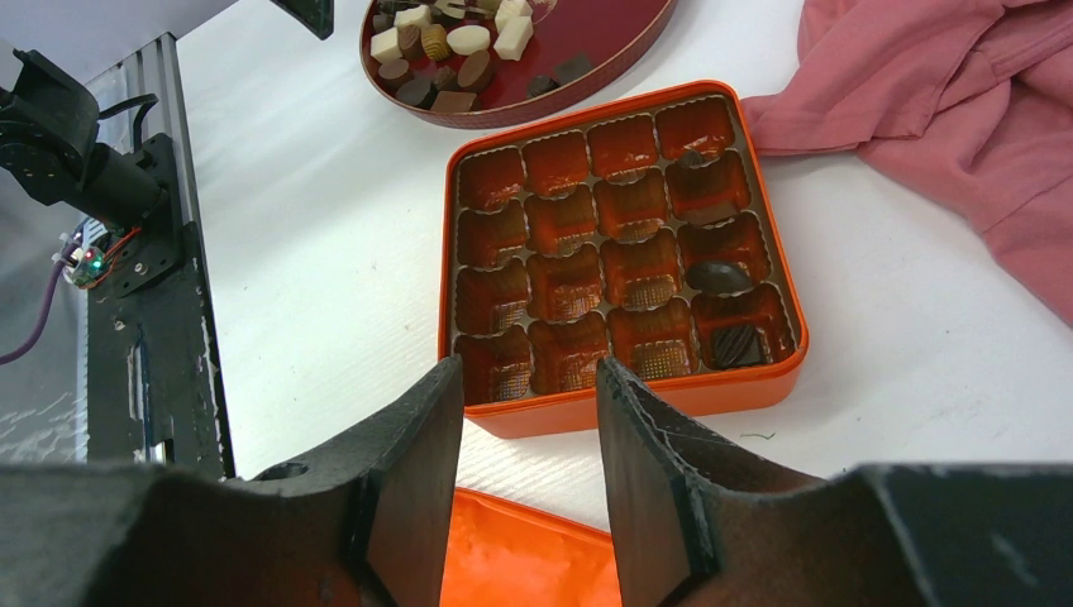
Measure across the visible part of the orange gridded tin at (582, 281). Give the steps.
Real size ≈ 18.3 cm
Endpoints: (441, 318), (778, 231)
Size in the image = √((778 - 441)² + (318 - 231)²) = 348 px
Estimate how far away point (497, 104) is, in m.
0.441
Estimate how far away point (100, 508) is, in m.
0.033
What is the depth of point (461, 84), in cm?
44.6
